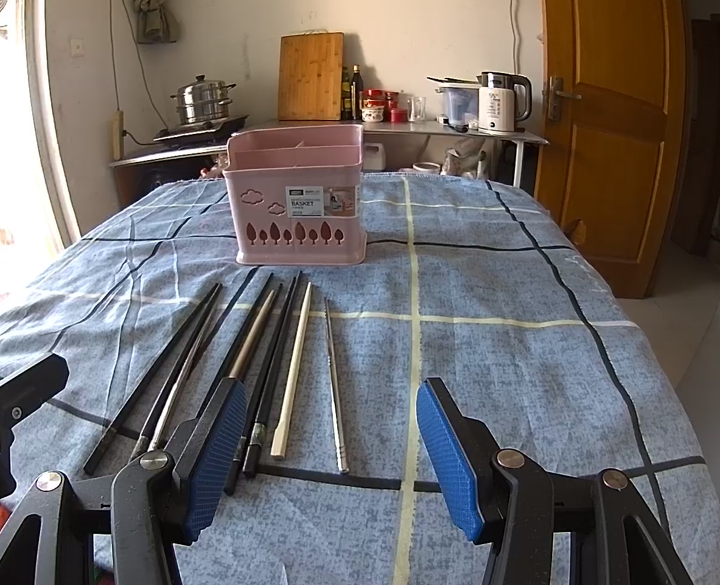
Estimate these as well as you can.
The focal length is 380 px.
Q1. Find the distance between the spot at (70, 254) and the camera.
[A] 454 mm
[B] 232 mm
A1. [A] 454 mm

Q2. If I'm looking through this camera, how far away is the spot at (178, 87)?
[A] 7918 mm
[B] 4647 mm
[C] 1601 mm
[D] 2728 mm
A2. [C] 1601 mm

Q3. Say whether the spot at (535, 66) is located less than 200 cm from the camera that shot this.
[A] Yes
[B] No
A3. [A] Yes

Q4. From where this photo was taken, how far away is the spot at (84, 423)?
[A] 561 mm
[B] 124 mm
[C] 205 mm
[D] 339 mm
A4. [C] 205 mm

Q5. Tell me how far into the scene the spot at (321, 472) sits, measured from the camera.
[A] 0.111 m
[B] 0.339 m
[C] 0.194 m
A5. [C] 0.194 m

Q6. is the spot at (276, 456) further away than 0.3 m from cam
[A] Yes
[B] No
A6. [B] No

